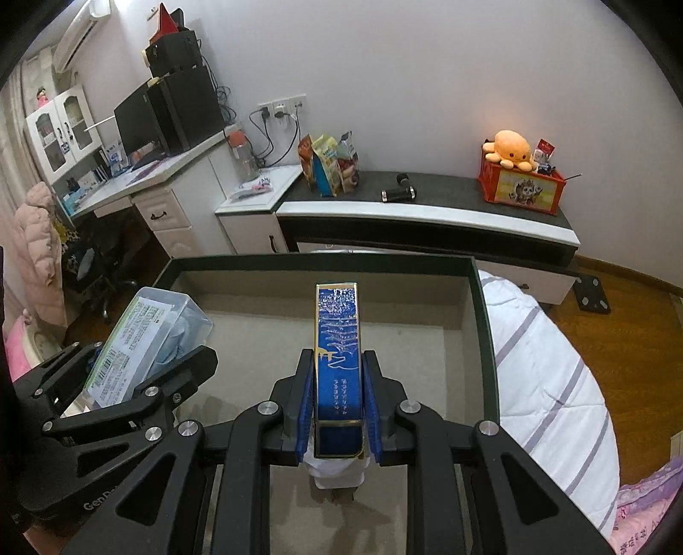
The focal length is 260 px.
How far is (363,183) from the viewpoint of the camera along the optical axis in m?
1.004

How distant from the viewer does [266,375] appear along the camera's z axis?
0.641 feet

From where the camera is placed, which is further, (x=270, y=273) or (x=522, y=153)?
(x=522, y=153)

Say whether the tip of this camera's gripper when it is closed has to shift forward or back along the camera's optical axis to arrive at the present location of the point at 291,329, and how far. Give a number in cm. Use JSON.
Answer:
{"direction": "forward", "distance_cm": 9.1}

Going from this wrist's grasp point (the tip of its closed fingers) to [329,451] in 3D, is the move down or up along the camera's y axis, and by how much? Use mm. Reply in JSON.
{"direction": "down", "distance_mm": 22}

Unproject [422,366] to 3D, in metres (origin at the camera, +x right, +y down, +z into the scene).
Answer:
(0.063, 0.054, 0.181)

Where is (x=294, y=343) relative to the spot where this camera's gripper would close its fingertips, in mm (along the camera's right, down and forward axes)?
(-35, 5, 81)

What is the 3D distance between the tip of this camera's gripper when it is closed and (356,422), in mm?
42

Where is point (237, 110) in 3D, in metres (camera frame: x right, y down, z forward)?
(-0.475, -0.877, 0.983)

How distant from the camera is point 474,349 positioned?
0.150 m

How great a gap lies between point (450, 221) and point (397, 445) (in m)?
0.838

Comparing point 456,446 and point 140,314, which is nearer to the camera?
point 456,446

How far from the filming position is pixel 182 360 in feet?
0.355

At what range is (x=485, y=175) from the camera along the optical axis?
817mm

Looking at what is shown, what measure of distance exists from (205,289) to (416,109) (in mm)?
1021

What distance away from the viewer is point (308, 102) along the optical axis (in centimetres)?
90.5

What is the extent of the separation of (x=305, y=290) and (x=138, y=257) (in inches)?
90.32

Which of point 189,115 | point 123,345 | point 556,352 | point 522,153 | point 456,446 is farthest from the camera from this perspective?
point 189,115

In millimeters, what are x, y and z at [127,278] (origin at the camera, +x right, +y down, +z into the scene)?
(-1604, -109, 1558)

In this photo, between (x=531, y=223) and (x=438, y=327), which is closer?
(x=438, y=327)

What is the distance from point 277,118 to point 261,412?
124.7 centimetres

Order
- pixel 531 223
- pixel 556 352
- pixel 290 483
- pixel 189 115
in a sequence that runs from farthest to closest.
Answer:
pixel 189 115
pixel 531 223
pixel 556 352
pixel 290 483

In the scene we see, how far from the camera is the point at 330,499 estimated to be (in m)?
0.128

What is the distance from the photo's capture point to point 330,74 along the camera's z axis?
78.4 cm

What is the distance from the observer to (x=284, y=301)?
0.768 feet

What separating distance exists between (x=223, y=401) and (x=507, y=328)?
0.781 ft

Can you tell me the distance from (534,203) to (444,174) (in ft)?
1.365
